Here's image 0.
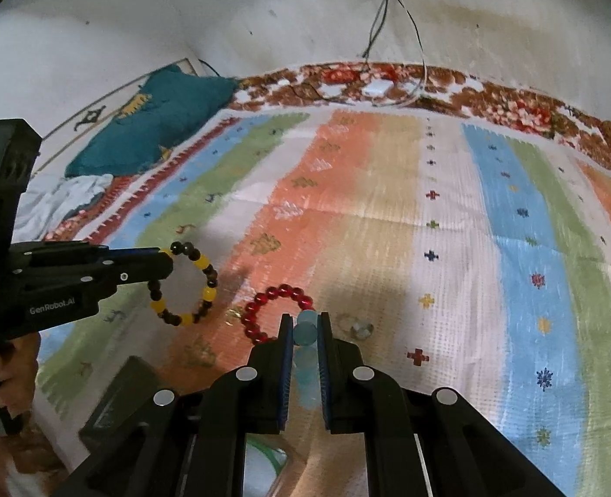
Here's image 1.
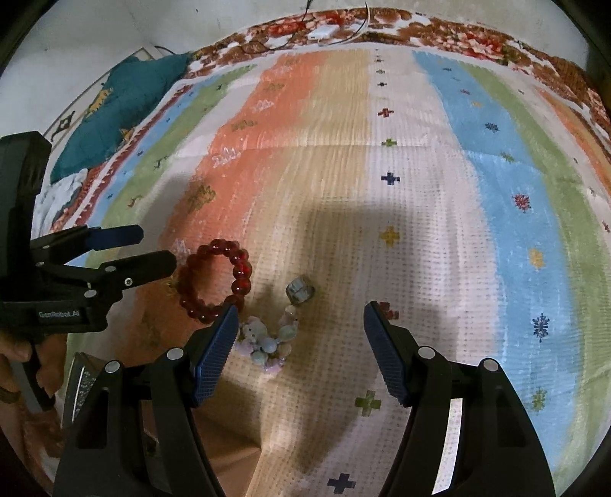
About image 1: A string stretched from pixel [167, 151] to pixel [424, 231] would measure 385mm.
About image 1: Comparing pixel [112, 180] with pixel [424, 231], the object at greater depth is pixel [112, 180].
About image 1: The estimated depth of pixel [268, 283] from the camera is 169mm.
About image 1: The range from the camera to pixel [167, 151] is 318mm.
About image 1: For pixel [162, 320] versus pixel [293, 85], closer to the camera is pixel [162, 320].
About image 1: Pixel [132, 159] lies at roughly 365mm from the camera.
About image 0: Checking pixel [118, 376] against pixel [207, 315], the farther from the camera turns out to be pixel [207, 315].
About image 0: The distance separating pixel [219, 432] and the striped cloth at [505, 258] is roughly 318mm.
